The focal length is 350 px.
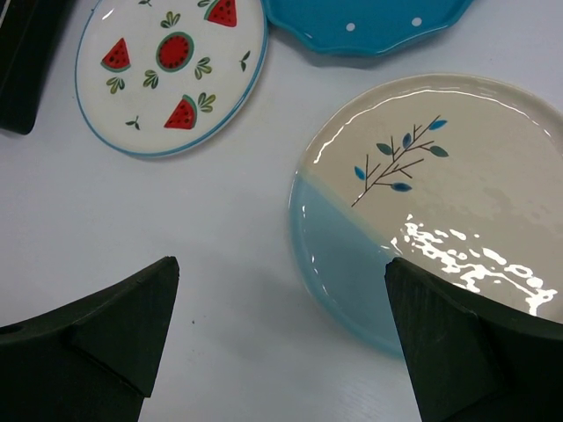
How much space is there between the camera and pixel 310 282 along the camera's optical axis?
0.863ft

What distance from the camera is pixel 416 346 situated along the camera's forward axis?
116 millimetres

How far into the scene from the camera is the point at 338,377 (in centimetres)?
25.5

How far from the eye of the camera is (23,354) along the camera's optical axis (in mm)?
62

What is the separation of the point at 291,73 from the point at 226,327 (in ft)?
0.729

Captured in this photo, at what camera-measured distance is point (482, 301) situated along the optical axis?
94 millimetres

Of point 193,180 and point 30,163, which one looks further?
point 30,163

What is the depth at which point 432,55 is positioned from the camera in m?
0.265

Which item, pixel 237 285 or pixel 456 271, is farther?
pixel 237 285

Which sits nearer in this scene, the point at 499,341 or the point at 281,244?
the point at 499,341

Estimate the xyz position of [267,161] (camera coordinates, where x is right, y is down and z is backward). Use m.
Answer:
(-0.017, -0.046, -0.294)

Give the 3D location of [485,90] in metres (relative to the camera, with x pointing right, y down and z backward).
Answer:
(0.141, -0.090, -0.245)

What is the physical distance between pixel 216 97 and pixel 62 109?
193 millimetres

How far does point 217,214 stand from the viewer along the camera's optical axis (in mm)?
301

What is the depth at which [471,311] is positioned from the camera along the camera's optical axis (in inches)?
3.40

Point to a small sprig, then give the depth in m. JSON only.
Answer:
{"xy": [401, 186], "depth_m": 0.254}

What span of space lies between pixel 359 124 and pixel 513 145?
4.24 inches

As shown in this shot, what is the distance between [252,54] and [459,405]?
0.294 meters
